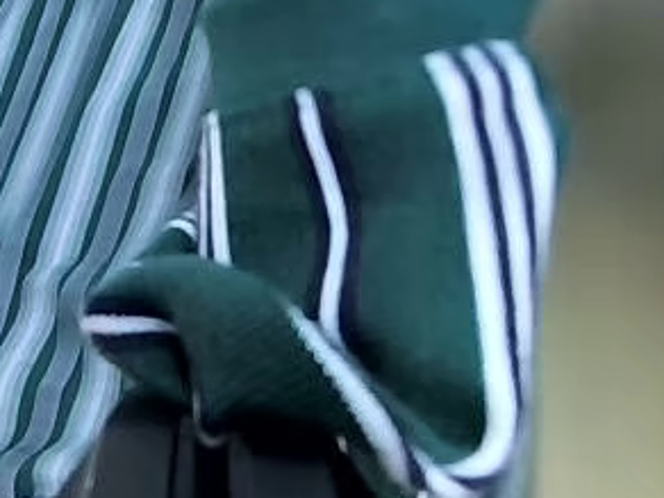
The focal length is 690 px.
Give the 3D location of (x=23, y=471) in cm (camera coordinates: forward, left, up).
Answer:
(20.6, 10.0, -7.3)

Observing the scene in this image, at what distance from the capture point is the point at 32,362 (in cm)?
22.7

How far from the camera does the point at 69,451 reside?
208 mm

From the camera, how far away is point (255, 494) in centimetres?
6.3

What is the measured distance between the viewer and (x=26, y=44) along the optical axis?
31.8 cm

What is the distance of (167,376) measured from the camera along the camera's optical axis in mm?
75

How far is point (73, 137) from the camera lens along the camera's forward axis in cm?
28.3

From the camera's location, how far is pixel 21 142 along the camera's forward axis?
28.7 cm

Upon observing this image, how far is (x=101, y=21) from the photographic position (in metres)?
0.317

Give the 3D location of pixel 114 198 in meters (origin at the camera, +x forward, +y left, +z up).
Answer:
(0.263, 0.085, 0.020)

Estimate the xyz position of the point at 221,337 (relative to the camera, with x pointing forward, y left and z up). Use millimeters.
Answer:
(72, 12, -9)

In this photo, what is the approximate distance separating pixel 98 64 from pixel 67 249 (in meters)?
0.096

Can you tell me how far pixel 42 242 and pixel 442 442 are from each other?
218mm

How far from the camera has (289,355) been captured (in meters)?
0.071
